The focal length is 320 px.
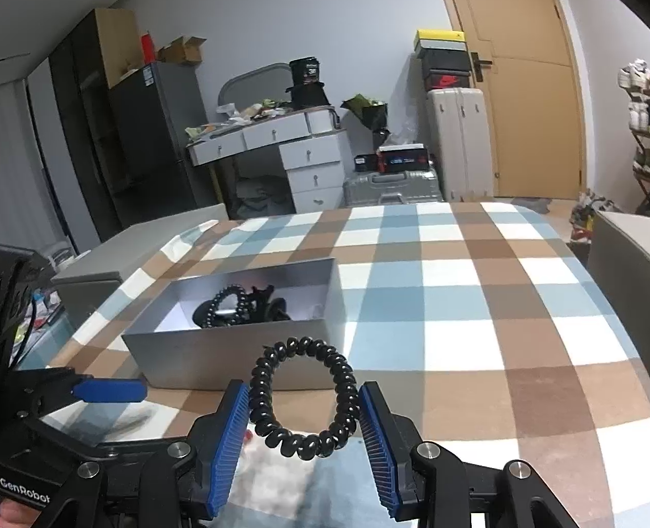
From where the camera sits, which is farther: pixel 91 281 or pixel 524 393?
pixel 91 281

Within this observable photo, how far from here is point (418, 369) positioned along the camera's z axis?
0.735 feet

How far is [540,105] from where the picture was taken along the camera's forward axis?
160.0 centimetres

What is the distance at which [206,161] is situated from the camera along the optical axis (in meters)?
1.885

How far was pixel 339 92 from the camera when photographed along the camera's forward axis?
1.940 metres

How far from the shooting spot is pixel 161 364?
23.4 cm

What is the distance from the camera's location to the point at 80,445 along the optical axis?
93 mm

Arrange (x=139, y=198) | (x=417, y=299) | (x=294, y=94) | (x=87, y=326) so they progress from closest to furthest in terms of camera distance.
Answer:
(x=417, y=299)
(x=87, y=326)
(x=294, y=94)
(x=139, y=198)

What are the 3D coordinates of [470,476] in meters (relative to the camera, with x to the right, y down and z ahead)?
(0.040, 0.054, 0.063)

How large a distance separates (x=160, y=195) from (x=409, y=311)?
2.228 metres

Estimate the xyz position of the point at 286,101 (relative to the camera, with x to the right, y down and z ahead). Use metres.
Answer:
(-0.241, -1.119, 1.941)

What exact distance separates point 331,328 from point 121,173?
2.636m

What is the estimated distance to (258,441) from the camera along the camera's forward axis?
0.614ft

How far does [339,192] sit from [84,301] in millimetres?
1470

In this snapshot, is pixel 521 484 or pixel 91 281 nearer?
pixel 521 484

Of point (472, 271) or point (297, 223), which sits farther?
point (297, 223)

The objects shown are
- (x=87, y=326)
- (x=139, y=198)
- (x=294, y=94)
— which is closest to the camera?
(x=87, y=326)

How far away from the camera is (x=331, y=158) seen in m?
1.724

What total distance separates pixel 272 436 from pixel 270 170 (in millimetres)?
2291

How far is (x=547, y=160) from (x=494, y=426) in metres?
2.345

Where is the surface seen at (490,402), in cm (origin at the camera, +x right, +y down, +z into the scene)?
(11.5, 9.0, 17.9)

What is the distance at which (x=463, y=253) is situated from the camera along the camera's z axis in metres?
0.384

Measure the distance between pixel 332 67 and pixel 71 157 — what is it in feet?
7.766
